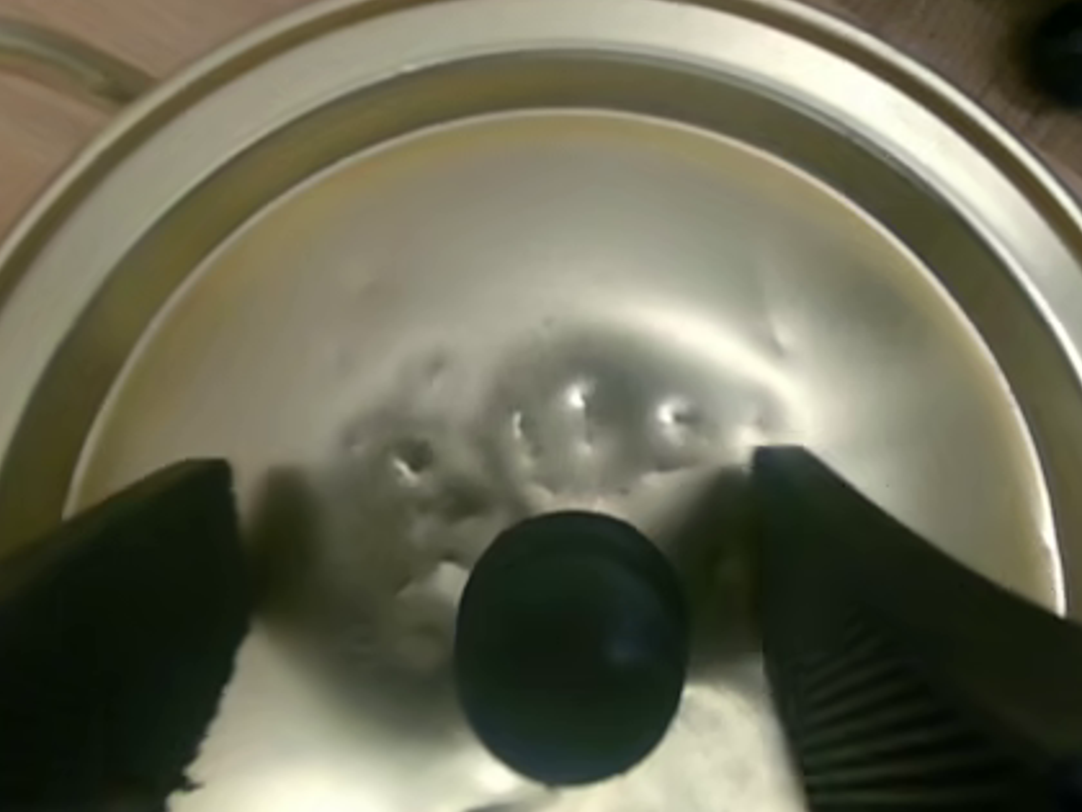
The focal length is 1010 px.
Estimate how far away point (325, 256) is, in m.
0.131
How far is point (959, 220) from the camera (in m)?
0.135
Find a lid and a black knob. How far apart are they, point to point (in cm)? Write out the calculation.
Lid: at (624, 284), depth ~ 13.1 cm
Black knob: at (570, 645), depth ~ 9.7 cm
Offset across the image ~ 3.5 cm
Depth offset = 13.1 - 9.7 = 3.4 cm
Total distance = sqrt(offset across the image**2 + depth offset**2) = sqrt(3.5**2 + 3.4**2) = 4.9 cm
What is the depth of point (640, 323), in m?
0.129
